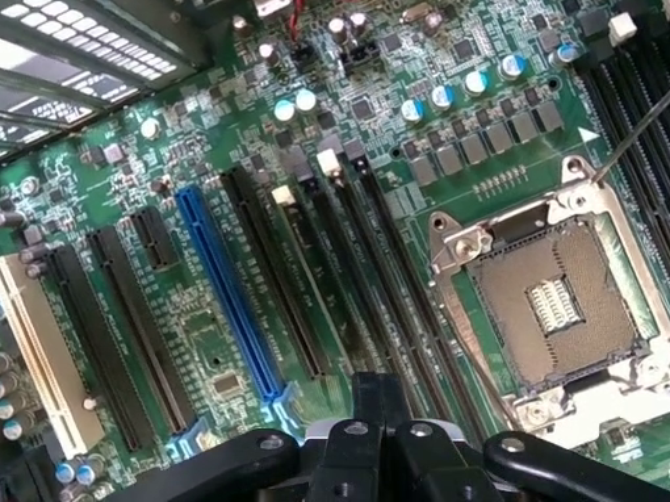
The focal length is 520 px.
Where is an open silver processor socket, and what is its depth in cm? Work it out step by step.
Position in the image: (553, 312)
Edge pixels: (514, 209), (608, 429)
Size in the image = sqrt((608 - 514)^2 + (429 - 209)^2) = 239 px
Physical size: about 9.1 cm
Depth = focal length * physical size / size in the image = 520 * 9.1 / 239 = 19.8 cm
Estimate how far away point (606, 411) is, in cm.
19.3
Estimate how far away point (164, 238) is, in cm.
21.1
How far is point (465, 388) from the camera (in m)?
0.20
